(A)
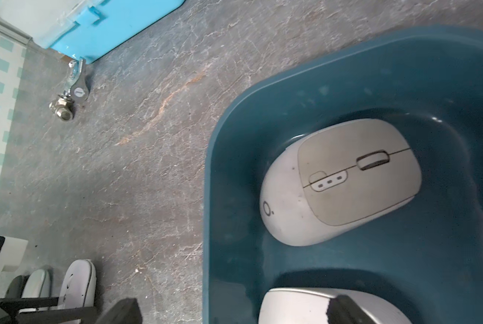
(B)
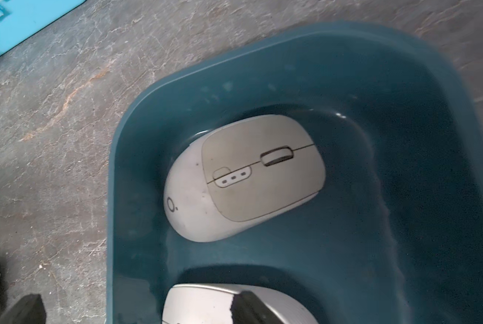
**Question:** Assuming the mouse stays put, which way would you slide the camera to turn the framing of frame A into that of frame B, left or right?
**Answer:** right

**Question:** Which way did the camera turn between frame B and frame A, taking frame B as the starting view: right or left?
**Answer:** left

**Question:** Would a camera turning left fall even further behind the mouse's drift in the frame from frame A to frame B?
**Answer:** no

